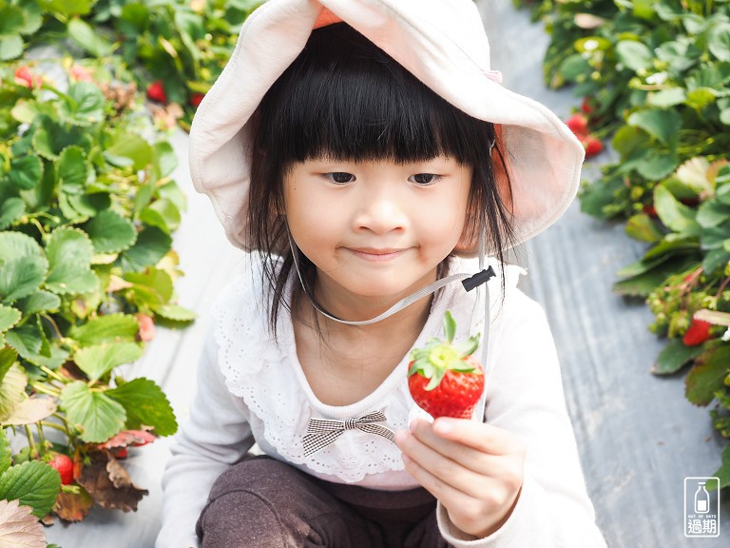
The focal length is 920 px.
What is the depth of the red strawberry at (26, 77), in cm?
229.7
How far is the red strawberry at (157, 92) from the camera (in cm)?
274.4
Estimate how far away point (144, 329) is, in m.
1.929
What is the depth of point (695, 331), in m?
1.756
